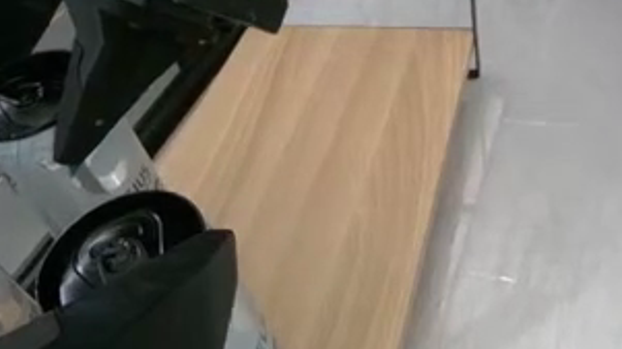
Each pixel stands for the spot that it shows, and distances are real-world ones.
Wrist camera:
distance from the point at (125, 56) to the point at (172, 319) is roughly 0.177 m
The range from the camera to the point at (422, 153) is 0.434 m.
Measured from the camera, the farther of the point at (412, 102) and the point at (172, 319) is the point at (412, 102).
